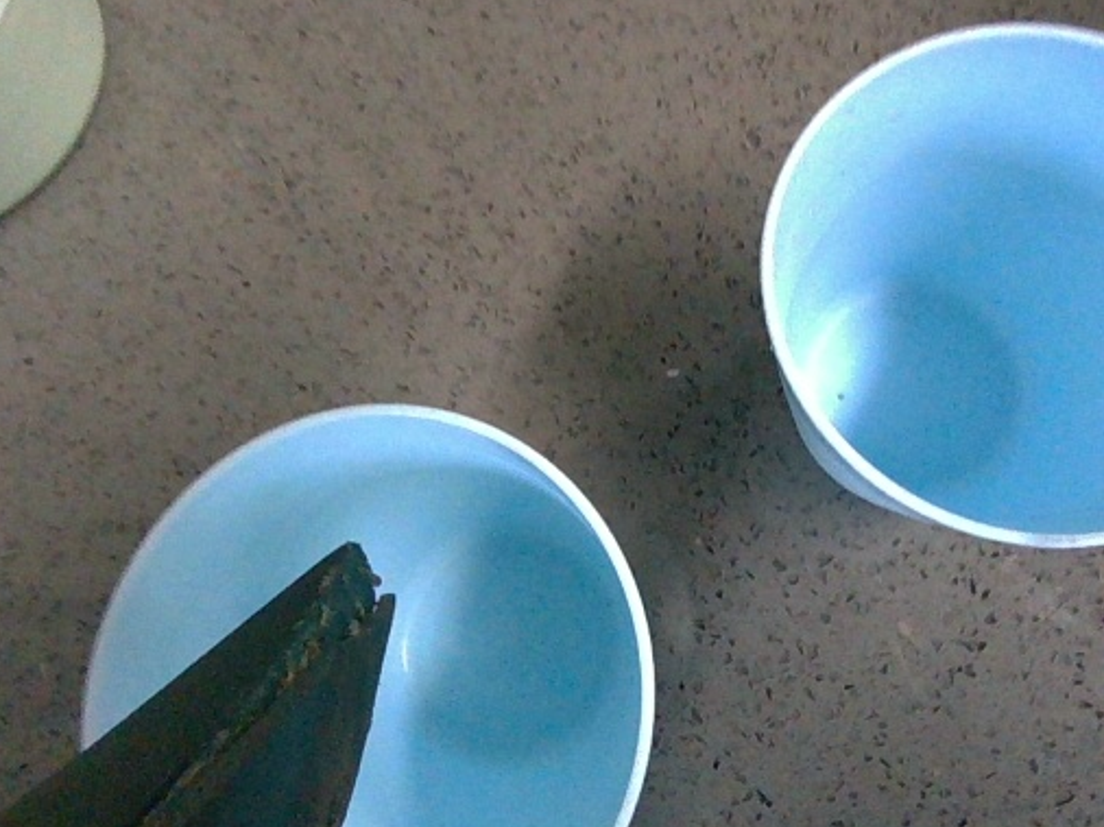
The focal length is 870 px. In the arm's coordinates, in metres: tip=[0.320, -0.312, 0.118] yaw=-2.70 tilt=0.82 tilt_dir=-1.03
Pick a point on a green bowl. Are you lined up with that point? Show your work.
Green bowl: pixel (9, 29)
Spot straight below the gripper: (726, 594)
Gap right in the picture ≈ -0.163 m
Gap up in the picture ≈ 0.121 m
Picture right, in the arm's axes = (cos(yaw), sin(yaw)) = (cos(-2.70), sin(-2.70)) = (-0.904, -0.427)
Picture up, in the arm's axes = (-sin(yaw), cos(yaw)) = (0.427, -0.904)
Move = gap right * picture right + gap up * picture up = -0.163 * (-0.904, -0.427) + 0.121 * (0.427, -0.904) = (0.199, -0.040) m
Goal = tip + move = (0.320, -0.312) + (0.199, -0.040) = (0.519, -0.352) m
Length of the move = sqrt(0.199^2 + (-0.040)^2) = 0.203 m
Lined up (within 0.02 m)? 0.203 >= 0.02, so no
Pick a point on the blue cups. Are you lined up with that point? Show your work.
Blue cups: pixel (1048, 282)
Spot straight below the gripper: (726, 594)
Gap right in the picture ≈ 0.065 m
Gap up in the picture ≈ 0.061 m
Picture right, in the arm's axes = (cos(yaw), sin(yaw)) = (cos(-2.70), sin(-2.70)) = (-0.904, -0.427)
Picture up, in the arm's axes = (-sin(yaw), cos(yaw)) = (0.427, -0.904)
Move = gap right * picture right + gap up * picture up = 0.065 * (-0.904, -0.427) + 0.061 * (0.427, -0.904) = (-0.033, -0.083) m
Goal = tip + move = (0.320, -0.312) + (-0.033, -0.083) = (0.287, -0.395) m
Length of the move = sqrt((-0.033)^2 + (-0.083)^2) = 0.089 m
Lined up (within 0.02 m)? 0.089 >= 0.02, so no
